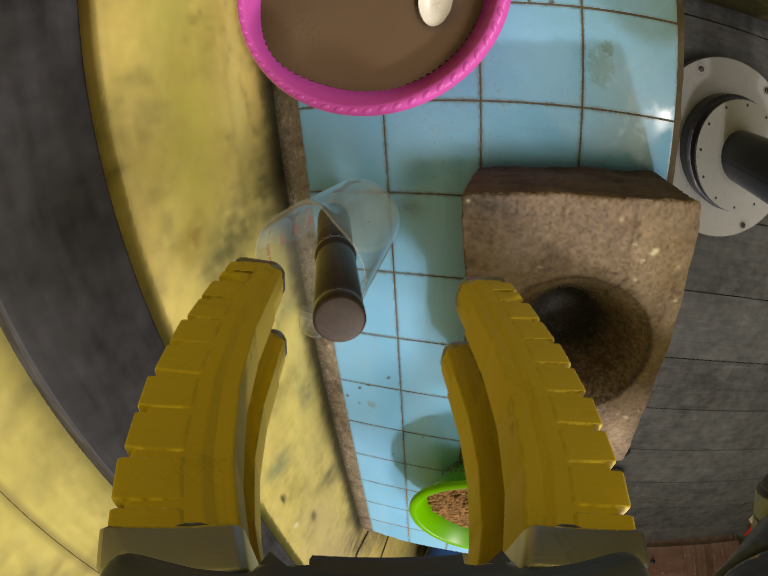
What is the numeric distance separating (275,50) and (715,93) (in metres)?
1.12

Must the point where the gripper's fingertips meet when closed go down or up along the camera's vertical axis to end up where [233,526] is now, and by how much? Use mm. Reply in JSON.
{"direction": "down", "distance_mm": 23}

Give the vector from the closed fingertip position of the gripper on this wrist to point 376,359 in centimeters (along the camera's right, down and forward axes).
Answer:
(-0.6, 9.7, 44.8)

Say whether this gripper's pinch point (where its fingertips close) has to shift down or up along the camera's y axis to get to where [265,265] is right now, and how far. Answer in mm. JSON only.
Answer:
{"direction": "up", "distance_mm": 22}

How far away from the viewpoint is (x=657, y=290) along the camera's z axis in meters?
0.29

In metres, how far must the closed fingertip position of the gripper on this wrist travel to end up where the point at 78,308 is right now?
0.20

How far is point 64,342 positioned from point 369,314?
40.9 cm

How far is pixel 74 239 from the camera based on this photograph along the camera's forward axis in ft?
0.62

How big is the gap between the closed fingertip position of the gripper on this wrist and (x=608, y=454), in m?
0.10

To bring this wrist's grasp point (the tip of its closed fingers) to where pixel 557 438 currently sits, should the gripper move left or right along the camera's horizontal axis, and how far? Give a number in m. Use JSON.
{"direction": "right", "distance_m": 0.044}

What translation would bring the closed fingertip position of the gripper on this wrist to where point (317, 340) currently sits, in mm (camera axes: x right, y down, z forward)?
(-101, 71, 468)

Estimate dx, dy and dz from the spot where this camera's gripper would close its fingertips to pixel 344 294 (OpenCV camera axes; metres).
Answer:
(-0.018, -0.010, 0.086)

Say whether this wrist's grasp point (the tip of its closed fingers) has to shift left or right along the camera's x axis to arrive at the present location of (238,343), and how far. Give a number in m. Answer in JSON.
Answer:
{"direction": "left", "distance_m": 0.031}

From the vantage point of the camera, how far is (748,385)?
42.61 inches

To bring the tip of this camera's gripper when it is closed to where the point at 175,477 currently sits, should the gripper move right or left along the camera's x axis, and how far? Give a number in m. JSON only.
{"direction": "left", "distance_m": 0.031}

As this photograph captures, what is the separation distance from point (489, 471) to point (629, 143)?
1.259 feet

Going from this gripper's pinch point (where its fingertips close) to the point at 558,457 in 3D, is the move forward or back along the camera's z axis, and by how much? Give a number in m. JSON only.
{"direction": "back", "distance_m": 0.076}

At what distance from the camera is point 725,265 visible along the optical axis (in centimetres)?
93.5

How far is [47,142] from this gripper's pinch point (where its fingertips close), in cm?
22.0

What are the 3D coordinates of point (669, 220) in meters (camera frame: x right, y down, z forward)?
(0.233, -0.055, 0.254)
